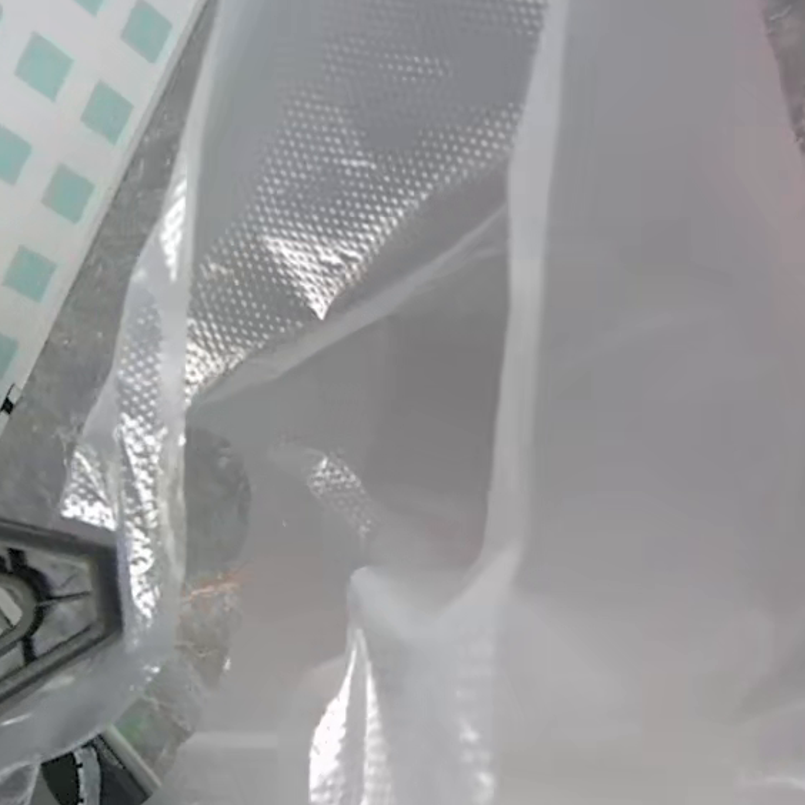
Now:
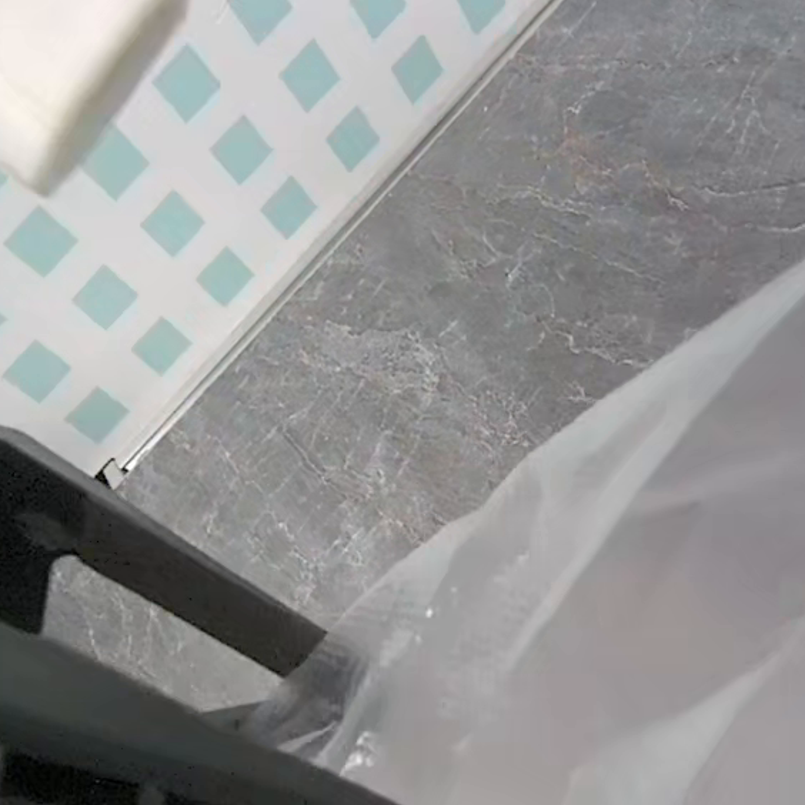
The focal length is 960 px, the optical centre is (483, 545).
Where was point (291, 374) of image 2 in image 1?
[131, 247]
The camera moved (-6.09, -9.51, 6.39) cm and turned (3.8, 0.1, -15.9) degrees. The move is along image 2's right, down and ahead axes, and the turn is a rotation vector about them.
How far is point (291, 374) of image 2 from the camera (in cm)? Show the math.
In image 1: (131, 247)
Lens distortion: small, but non-square pixels can throw off triangulation
Estimated depth ≈ 53.8 cm
